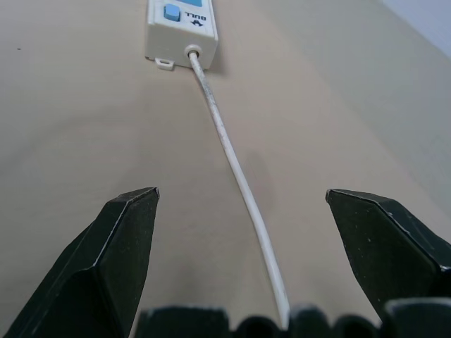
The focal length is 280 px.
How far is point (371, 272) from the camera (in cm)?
7.7
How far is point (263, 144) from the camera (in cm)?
23.7
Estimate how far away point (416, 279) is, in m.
0.061
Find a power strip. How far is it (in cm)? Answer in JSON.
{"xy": [180, 26], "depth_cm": 22.4}
